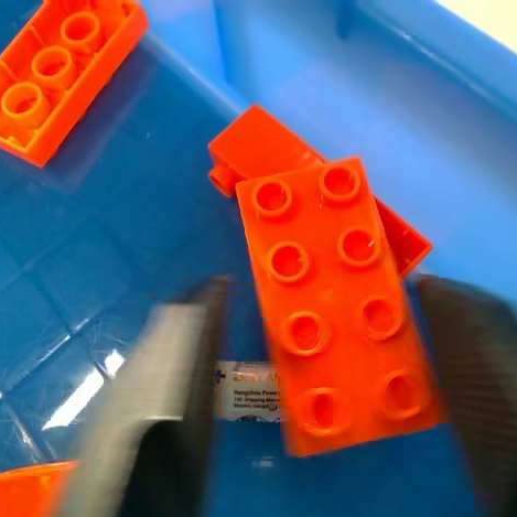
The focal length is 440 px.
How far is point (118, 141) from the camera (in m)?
0.14
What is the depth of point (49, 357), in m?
0.12
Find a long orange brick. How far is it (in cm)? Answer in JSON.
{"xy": [333, 304], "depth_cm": 9.3}
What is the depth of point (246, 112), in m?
0.12
